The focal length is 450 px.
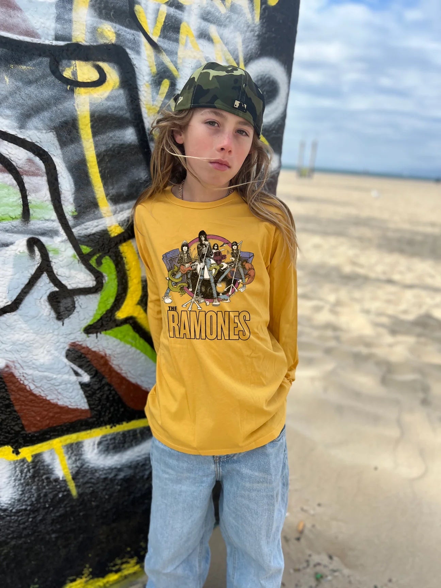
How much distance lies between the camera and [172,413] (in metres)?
1.31

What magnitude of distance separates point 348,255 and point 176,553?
5.98m

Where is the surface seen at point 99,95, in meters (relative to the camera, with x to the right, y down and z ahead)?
(-0.39, -0.63, 1.44)

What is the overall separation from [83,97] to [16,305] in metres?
0.69

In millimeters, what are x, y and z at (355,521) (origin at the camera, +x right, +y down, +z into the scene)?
(632, 1066, 2117)

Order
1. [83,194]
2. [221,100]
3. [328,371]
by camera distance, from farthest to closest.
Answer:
[328,371]
[83,194]
[221,100]

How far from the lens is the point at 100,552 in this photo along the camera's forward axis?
5.68 feet

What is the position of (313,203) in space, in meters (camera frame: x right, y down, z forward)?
(2.90, -2.84, 14.15)

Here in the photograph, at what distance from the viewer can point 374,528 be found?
6.80 feet

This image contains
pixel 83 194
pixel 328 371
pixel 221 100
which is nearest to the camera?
pixel 221 100

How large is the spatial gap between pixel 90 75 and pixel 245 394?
3.57ft

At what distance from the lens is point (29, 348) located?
1480mm

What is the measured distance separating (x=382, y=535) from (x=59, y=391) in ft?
5.13

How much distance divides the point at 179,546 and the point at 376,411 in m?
1.77

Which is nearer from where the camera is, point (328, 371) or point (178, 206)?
point (178, 206)

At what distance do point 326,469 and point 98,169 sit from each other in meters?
1.88

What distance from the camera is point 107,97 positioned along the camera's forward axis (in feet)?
4.76

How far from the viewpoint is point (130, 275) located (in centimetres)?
161

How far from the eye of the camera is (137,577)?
1.81 metres

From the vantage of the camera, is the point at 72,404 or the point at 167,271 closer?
the point at 167,271

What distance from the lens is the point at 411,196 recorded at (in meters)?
20.2

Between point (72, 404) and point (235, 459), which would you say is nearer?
point (235, 459)

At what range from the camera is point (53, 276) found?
146 cm
